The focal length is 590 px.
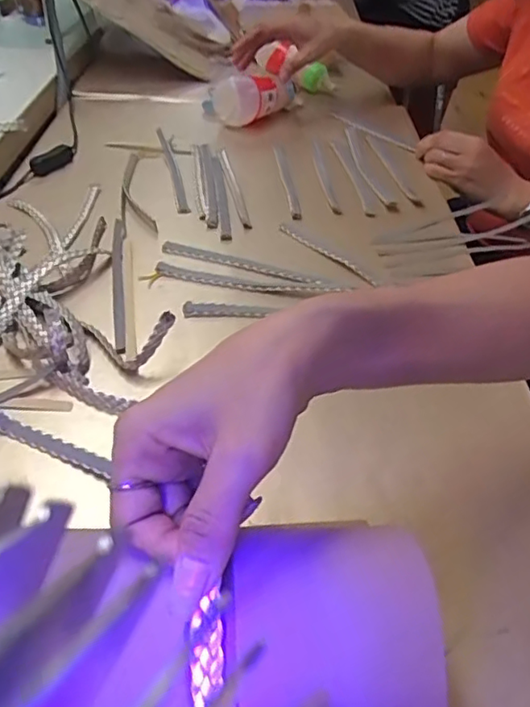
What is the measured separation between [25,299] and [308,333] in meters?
0.338

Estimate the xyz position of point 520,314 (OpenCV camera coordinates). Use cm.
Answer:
(14.3, -2.2, 32.9)

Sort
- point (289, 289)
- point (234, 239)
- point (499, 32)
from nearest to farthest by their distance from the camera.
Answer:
point (289, 289) < point (234, 239) < point (499, 32)

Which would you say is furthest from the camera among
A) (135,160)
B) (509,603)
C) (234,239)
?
(135,160)

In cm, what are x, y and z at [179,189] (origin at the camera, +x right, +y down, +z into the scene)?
(-10.1, -19.4, 68.5)

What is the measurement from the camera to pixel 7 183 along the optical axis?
0.682 meters

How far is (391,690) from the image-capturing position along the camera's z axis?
0.735ft

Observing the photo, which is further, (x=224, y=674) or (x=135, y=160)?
(x=135, y=160)

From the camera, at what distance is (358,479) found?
1.326 ft

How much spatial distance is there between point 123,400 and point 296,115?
0.607 m

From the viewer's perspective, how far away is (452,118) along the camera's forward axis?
102.66 inches

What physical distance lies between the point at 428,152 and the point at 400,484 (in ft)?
1.577

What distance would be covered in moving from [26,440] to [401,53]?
0.847 meters

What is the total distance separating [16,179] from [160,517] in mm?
576

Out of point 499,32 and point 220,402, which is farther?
point 499,32

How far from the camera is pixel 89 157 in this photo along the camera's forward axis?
2.424ft

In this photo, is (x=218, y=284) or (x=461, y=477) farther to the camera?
(x=218, y=284)

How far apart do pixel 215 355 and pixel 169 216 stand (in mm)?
421

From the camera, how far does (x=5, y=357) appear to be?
18.69 inches

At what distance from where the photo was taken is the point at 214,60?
1057mm

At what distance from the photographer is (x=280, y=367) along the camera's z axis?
0.239 metres

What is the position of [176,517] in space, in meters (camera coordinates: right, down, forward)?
(-0.038, 0.070, 0.251)

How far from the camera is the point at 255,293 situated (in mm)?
546
